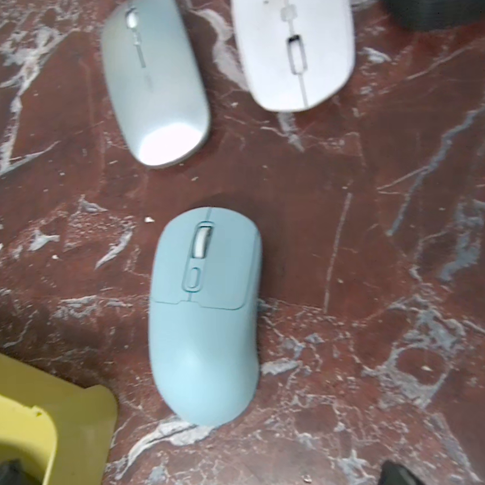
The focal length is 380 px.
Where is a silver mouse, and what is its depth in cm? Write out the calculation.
Location: (155, 76)
Endpoints: (108, 92), (197, 65)
Size in pixels = sqrt((197 - 108)^2 + (92 - 65)^2) = 93 px
Real size ≈ 5.8 cm
Depth = focal length * real size / size in pixels = 380 * 5.8 / 93 = 23.7 cm
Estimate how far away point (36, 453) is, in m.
0.25
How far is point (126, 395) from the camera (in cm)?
23.7
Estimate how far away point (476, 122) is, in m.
0.19
